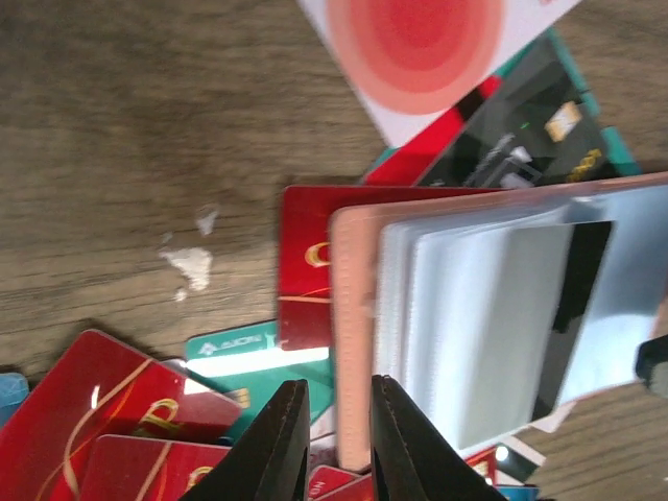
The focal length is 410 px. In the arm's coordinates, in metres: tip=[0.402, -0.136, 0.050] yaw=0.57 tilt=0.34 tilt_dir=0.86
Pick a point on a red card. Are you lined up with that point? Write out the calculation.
Red card: at (105, 388)
Where the gripper would land: (300, 322)
Offset right in the image ≈ -0.057 m
Offset up in the image ≈ -0.010 m
Image right, in the arm's axes = (cos(yaw), sin(yaw)) = (cos(0.57), sin(0.57)) = (0.842, 0.540)
Image up, in the arm's axes = (-sin(yaw), cos(yaw)) = (-0.540, 0.842)
Move = offset right × image right + offset up × image up = -0.057 × (0.842, 0.540) + (-0.010) × (-0.540, 0.842) = (-0.043, -0.039) m
Target = tip + move = (0.402, -0.136) + (-0.043, -0.039) = (0.359, -0.175) m
Distance to move = √((-0.043)² + (-0.039)²) = 0.058 m
Lined up (within 0.02 m)? 0.058 ≥ 0.02, so no
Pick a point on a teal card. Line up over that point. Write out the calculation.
Teal card: at (240, 360)
Where the gripper would land: (300, 322)
Offset right in the image ≈ -0.020 m
Offset up in the image ≈ -0.010 m
Image right, in the arm's axes = (cos(yaw), sin(yaw)) = (cos(0.57), sin(0.57)) = (0.842, 0.540)
Image up, in the arm's axes = (-sin(yaw), cos(yaw)) = (-0.540, 0.842)
Move = offset right × image right + offset up × image up = -0.020 × (0.842, 0.540) + (-0.010) × (-0.540, 0.842) = (-0.011, -0.019) m
Target = tip + move = (0.402, -0.136) + (-0.011, -0.019) = (0.391, -0.155) m
Distance to move = √((-0.011)² + (-0.019)²) = 0.022 m
Already lined up (within 0.02 m)? 0.022 ≥ 0.02, so no
